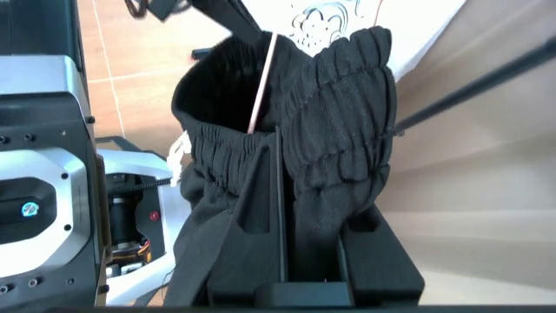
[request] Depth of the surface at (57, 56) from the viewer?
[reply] Somewhere near 35cm.
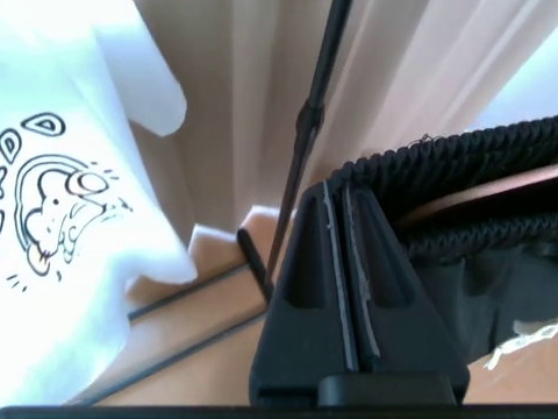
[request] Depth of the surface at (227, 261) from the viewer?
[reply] Somewhere near 127cm.
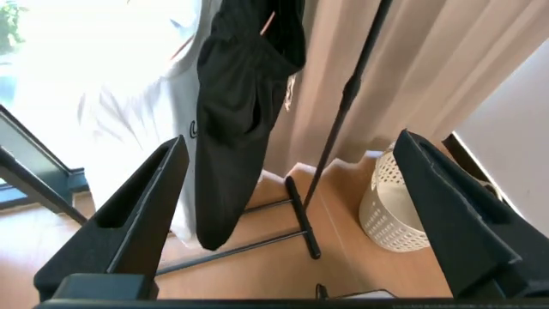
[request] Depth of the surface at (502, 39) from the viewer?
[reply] Somewhere near 82cm.
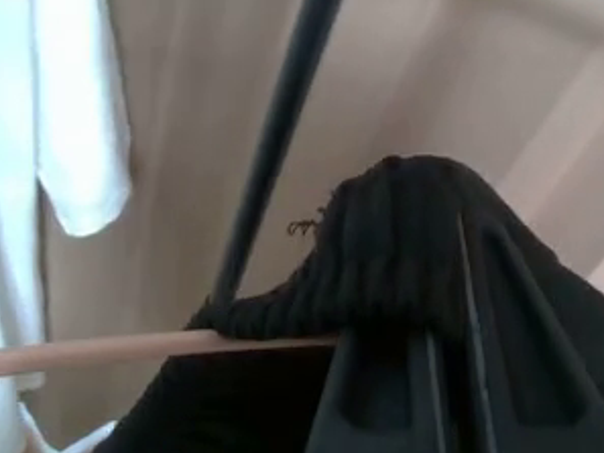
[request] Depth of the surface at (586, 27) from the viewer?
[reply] Somewhere near 48cm.
